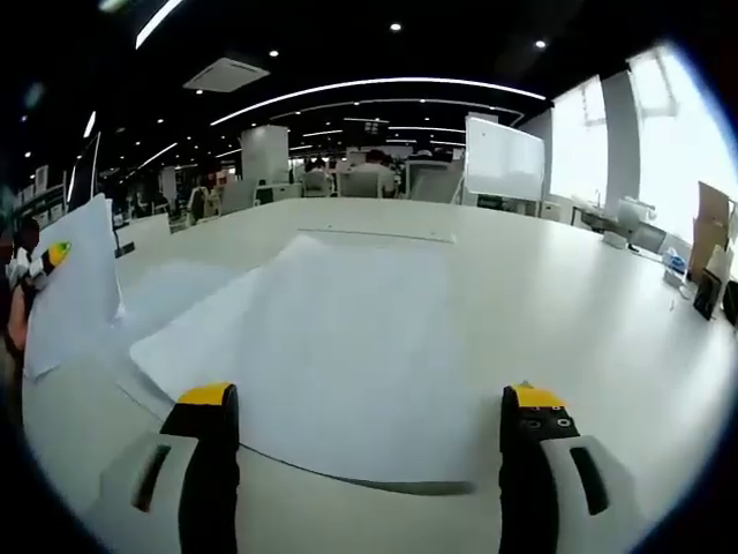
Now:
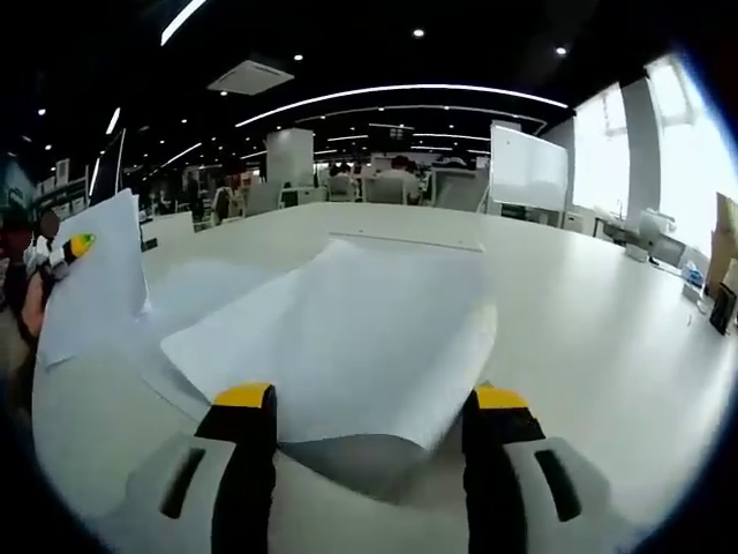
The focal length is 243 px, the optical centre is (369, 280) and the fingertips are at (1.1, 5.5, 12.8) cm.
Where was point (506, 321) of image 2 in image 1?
[480, 312]
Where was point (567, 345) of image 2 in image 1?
[546, 334]
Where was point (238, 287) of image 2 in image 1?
[208, 287]
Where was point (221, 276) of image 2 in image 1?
[196, 277]
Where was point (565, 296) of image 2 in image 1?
[543, 285]
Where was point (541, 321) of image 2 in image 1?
[517, 310]
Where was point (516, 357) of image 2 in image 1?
[492, 347]
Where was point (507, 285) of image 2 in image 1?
[482, 275]
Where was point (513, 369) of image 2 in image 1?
[489, 359]
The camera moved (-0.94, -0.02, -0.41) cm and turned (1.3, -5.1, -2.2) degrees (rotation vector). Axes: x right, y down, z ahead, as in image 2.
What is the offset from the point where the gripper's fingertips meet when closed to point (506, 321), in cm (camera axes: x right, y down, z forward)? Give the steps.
Same point in image 1: (480, 312)
Lens distortion: too large to triangulate
Depth ≈ 18.8 cm
Right of the camera ≈ 12.1 cm
Down from the camera ≈ 3.6 cm
From the fingertips = (right, down, depth) - fingertips = (12.1, 3.6, 18.8) - (1.1, 5.5, 12.8) = (11.0, -1.9, 6.0) cm
Between the fingers? no
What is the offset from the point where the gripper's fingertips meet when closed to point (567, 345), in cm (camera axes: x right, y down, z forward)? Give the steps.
Same point in image 1: (546, 334)
Lens distortion: too large to triangulate
Depth ≈ 14.6 cm
Right of the camera ≈ 16.4 cm
Down from the camera ≈ 5.4 cm
From the fingertips = (right, down, depth) - fingertips = (16.4, 5.4, 14.6) - (1.1, 5.5, 12.8) = (15.3, -0.1, 1.8) cm
Between the fingers? no
